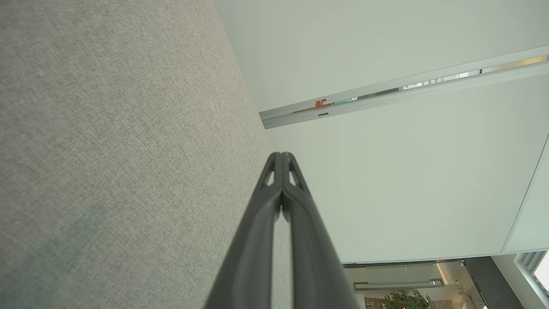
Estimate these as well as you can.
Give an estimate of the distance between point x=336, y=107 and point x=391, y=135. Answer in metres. about 0.232 m
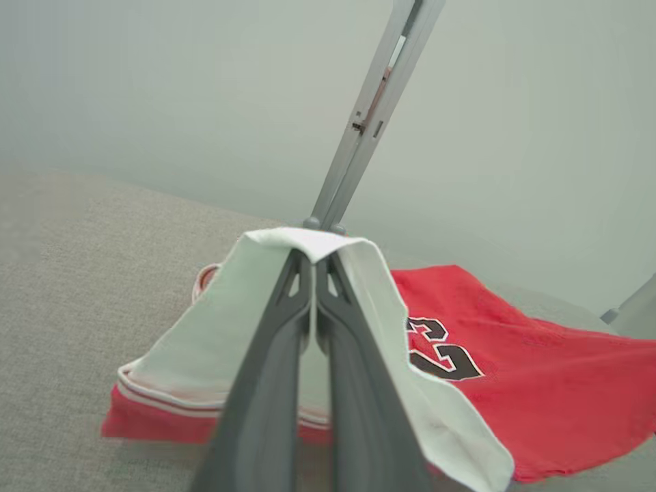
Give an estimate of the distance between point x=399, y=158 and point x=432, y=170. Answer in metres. about 0.086 m
